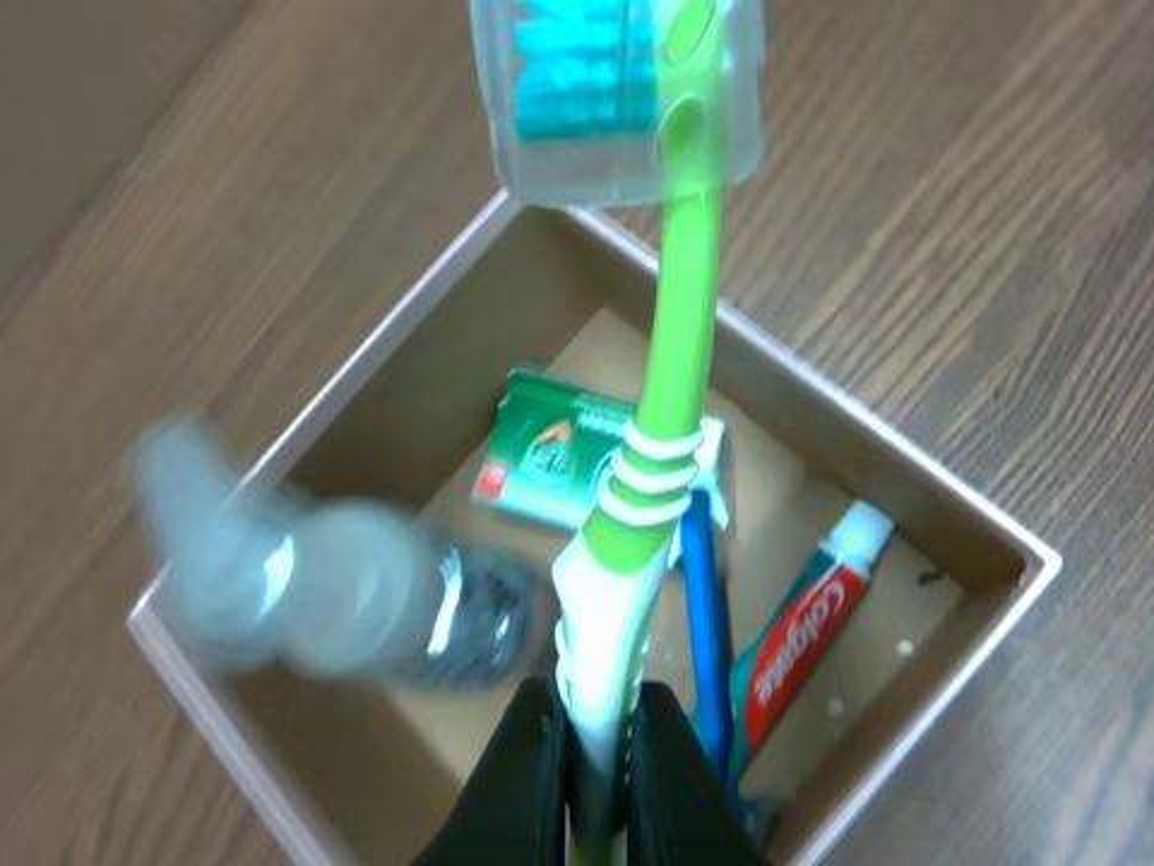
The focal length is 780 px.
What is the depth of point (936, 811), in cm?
26.1
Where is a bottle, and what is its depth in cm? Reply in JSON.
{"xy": [323, 588], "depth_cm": 17.6}
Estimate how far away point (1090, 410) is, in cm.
28.1
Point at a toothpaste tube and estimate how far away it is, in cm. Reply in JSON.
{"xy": [772, 669], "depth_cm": 27.0}
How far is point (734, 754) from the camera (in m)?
0.266
